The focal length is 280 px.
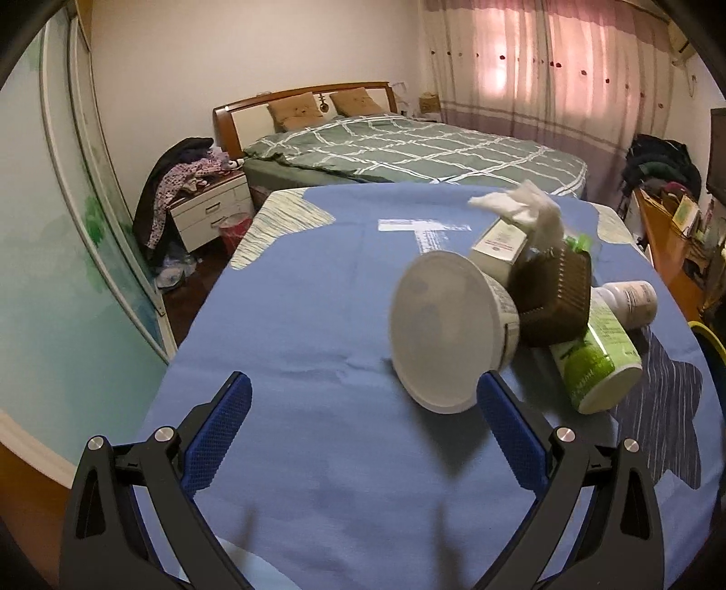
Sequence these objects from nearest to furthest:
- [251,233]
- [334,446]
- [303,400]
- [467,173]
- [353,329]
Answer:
1. [334,446]
2. [303,400]
3. [353,329]
4. [251,233]
5. [467,173]

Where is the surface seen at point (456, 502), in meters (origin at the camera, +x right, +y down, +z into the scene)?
(0.055, 0.116, 0.122)

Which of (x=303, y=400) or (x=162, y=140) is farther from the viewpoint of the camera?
(x=162, y=140)

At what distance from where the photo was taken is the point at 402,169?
42.45 inches

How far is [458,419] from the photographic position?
0.16 meters

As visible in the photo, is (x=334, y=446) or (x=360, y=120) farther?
(x=360, y=120)

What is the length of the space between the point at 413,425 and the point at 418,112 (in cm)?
374.1

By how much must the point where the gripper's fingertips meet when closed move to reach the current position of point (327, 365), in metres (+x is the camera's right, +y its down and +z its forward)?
(-0.024, 0.015, 0.073)

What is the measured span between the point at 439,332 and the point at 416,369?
0.098ft

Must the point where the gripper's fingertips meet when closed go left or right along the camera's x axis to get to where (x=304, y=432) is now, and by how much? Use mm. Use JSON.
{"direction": "left", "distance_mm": 36}

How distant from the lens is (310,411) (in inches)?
6.93

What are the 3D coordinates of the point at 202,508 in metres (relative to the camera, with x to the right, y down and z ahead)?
(-0.102, 0.135, 0.120)

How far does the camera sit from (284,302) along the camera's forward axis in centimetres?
25.8

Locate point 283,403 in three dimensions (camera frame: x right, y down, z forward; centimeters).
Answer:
(-5.4, 7.3, 18.2)

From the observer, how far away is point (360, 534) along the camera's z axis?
0.11m

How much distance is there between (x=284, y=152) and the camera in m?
1.59

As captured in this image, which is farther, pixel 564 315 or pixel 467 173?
pixel 467 173

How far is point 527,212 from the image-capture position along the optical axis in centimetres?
18.9

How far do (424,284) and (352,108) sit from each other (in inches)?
104.31

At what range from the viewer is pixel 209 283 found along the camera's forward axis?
162.3cm

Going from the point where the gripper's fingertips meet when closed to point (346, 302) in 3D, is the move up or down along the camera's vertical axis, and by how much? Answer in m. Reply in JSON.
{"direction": "up", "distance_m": 0.032}

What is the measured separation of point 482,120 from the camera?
2470 mm

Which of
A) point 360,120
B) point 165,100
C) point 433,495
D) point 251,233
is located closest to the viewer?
point 433,495

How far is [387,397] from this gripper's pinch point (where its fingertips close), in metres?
0.06

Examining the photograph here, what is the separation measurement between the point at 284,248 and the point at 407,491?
28.8 centimetres

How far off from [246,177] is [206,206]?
38.8 cm

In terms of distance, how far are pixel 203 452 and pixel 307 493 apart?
0.10 meters
